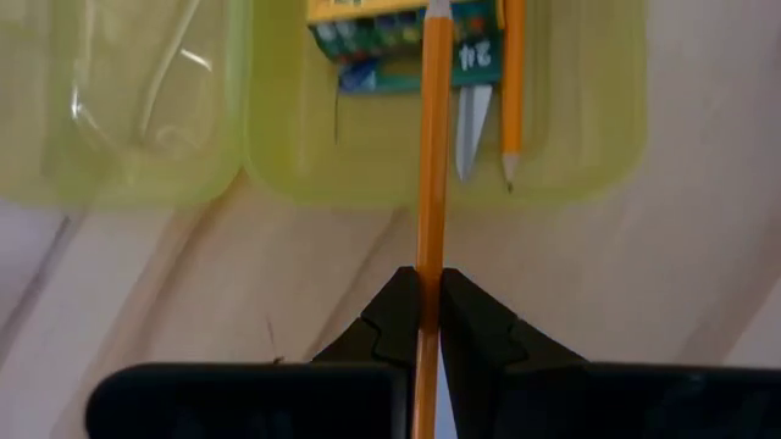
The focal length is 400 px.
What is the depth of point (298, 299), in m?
0.175
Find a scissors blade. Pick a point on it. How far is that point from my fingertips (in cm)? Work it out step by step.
Where the fingertips would meet: pixel (429, 292), depth ≈ 11.0 cm
Scissors blade: pixel (471, 134), depth ≈ 16.3 cm
Ahead = object depth - fingertip depth = 16.3 - 11.0 = 5.3 cm
Right of the fingertips ≈ 2.2 cm
Down from the fingertips ≈ -5.6 cm
Distance = √(ahead² + right² + down²) = √(5.3² + 2.2² + (-5.6)²) = 8.0 cm
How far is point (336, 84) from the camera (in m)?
0.177
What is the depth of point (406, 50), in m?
0.160
